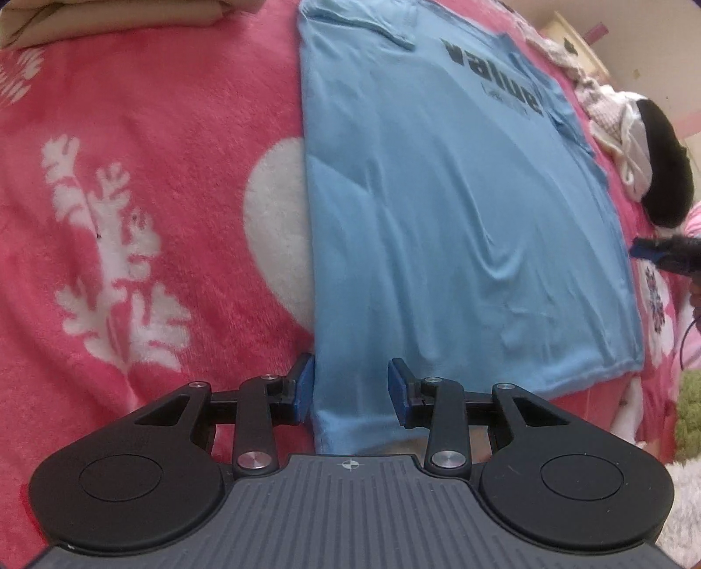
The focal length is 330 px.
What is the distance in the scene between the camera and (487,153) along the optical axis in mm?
242

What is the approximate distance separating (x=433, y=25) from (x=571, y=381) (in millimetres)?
414

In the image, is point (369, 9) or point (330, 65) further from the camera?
point (369, 9)

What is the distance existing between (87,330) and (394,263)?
153 mm

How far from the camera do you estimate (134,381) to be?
107 millimetres

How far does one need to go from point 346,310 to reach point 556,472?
0.384ft

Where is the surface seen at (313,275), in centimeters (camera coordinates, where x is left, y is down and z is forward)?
(2.0, -0.5, 15.2)

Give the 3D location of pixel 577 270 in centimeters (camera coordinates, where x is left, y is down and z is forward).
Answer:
(-21.1, -1.5, 26.0)

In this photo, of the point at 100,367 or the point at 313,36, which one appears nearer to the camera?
the point at 100,367

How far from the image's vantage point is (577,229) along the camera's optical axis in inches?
10.99

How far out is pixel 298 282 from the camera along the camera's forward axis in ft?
0.486

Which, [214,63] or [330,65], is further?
[330,65]

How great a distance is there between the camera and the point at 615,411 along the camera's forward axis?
27.1 cm

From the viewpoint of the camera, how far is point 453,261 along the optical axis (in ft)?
0.624

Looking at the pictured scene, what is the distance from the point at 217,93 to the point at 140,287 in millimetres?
118

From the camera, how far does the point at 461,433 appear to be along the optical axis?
0.068 meters

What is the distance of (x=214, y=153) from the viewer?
0.475 ft

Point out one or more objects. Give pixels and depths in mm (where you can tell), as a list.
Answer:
- light blue T-shirt [455, 210]: 203 mm
- cream dresser [574, 37]
- folded beige garment [109, 17]
- pink bed blanket [153, 145]: 131 mm
